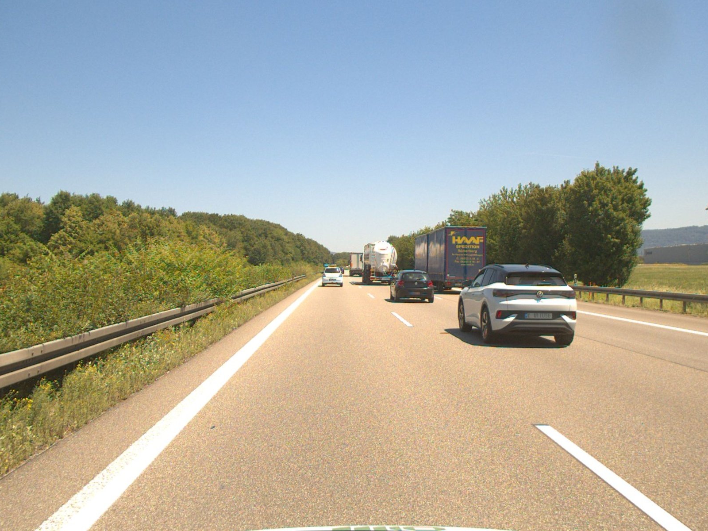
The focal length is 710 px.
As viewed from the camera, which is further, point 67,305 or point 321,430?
point 67,305

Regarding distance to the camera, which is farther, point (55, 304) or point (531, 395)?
point (531, 395)

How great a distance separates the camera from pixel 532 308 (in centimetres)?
1311

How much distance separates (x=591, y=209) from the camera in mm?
49839

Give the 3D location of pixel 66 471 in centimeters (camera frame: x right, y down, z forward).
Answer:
(-218, 148, 541)

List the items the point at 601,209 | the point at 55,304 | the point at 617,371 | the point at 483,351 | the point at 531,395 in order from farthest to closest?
the point at 601,209, the point at 483,351, the point at 617,371, the point at 531,395, the point at 55,304

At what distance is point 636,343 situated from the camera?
1521 cm

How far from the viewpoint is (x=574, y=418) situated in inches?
290

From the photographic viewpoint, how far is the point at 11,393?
748 cm

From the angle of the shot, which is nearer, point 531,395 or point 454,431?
point 454,431

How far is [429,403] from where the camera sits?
319 inches

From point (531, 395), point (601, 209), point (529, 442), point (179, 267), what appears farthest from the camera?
point (601, 209)

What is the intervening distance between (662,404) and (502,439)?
113 inches

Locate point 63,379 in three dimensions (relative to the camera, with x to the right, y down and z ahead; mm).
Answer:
(-3304, 1229, 8110)

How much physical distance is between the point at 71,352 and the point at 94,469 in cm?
305

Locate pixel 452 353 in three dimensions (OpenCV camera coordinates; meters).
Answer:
(1.79, 1.52, 13.01)

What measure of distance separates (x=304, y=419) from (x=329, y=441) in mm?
1006

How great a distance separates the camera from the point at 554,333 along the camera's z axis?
1339 cm

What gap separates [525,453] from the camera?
6039mm

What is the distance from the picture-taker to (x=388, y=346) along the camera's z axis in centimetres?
1410

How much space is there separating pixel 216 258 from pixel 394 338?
6749 mm

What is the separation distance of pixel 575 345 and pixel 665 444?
7.80 m

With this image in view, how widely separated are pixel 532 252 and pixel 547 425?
2185 inches
